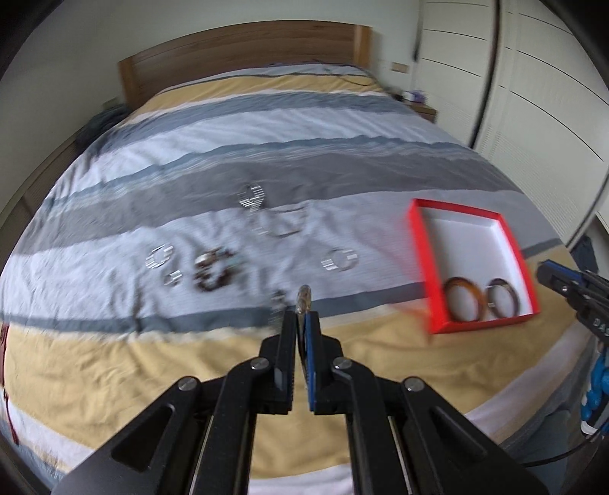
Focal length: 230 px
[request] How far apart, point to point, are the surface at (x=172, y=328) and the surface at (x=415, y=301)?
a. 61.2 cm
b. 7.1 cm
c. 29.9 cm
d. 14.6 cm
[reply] c.
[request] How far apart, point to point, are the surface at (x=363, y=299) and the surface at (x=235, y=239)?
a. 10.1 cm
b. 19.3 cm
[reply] b.
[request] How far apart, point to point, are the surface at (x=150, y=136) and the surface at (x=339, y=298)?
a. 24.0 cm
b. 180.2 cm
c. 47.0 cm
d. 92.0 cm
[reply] d.
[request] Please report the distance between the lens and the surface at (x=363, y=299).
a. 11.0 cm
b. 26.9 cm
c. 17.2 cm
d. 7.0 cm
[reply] b.
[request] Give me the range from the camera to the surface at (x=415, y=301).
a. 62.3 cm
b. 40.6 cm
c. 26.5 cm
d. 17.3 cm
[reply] c.
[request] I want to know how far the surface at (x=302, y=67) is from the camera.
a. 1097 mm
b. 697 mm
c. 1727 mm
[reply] a.
